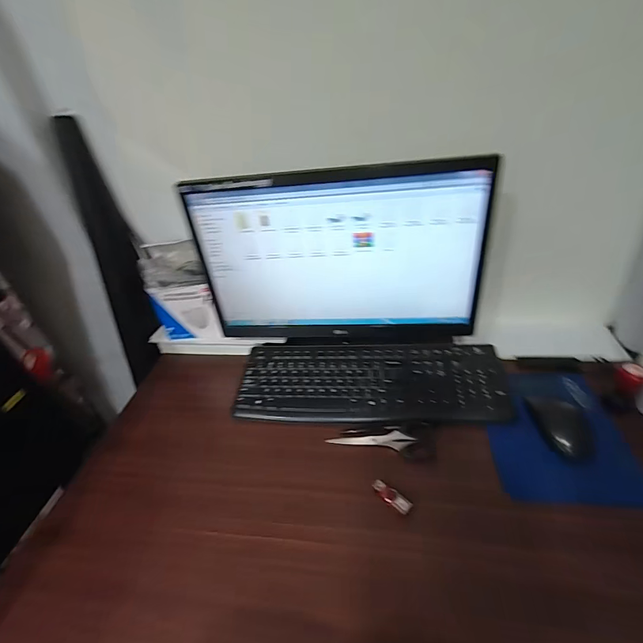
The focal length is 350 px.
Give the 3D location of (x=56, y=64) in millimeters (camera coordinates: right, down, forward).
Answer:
(-408, -396, 542)

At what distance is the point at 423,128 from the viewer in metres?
0.58

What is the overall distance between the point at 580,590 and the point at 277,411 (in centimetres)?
50.0

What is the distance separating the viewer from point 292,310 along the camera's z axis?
0.65 m

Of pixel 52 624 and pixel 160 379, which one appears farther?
pixel 160 379

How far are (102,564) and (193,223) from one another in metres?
0.48

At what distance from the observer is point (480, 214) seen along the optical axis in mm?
472

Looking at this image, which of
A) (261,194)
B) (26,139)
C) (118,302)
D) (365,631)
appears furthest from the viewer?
(118,302)

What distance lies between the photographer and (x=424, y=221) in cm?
49.6

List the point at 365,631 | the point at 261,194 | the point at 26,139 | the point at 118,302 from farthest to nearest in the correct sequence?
the point at 118,302
the point at 26,139
the point at 261,194
the point at 365,631

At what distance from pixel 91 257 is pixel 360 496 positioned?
636 millimetres

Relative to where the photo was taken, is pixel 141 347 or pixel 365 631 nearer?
pixel 365 631

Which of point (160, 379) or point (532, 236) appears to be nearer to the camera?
point (532, 236)

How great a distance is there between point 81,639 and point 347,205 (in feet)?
2.00

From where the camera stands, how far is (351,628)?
384 mm

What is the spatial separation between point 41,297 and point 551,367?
1081 millimetres

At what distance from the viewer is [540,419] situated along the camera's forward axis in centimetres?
51.4

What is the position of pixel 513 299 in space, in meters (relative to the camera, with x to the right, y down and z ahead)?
(0.360, -0.041, 0.660)

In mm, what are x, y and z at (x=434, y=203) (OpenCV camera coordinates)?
(154, -160, 479)

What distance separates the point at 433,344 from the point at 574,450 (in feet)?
0.95

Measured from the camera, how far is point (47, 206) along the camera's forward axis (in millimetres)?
618

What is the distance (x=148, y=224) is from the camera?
673mm

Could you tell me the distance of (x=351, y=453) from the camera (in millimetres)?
516
